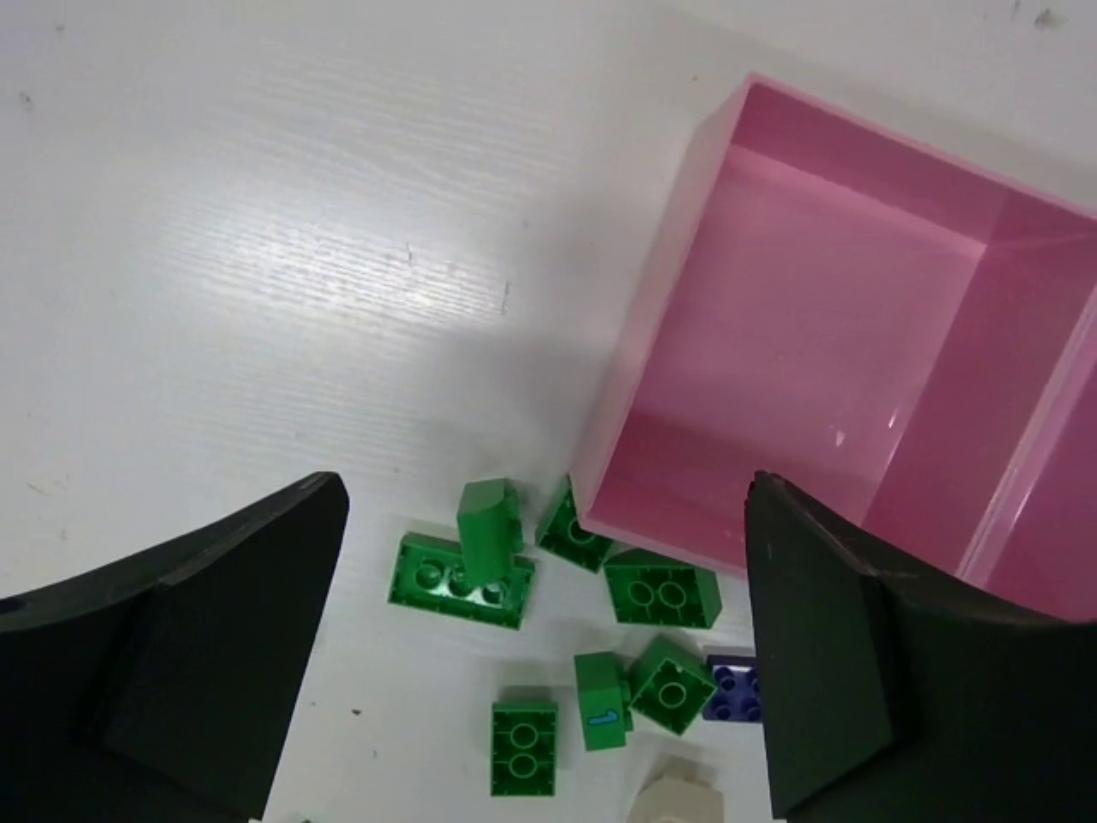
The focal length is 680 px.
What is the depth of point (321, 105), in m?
0.282
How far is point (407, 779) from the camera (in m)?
0.342
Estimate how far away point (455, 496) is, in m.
0.316
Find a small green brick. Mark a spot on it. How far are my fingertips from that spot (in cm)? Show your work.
Where the fingertips would meet: pixel (521, 493), depth ~ 14.9 cm
Small green brick: pixel (523, 727), depth ~ 32.3 cm
Ahead = object depth - fingertip depth = 32.3 - 14.9 = 17.4 cm
Right of the fingertips ~ -0.6 cm
Down from the fingertips ~ 13.3 cm
Straight-line distance = sqrt(ahead**2 + right**2 + down**2) = sqrt(17.4**2 + (-0.6)**2 + 13.3**2) = 21.9 cm
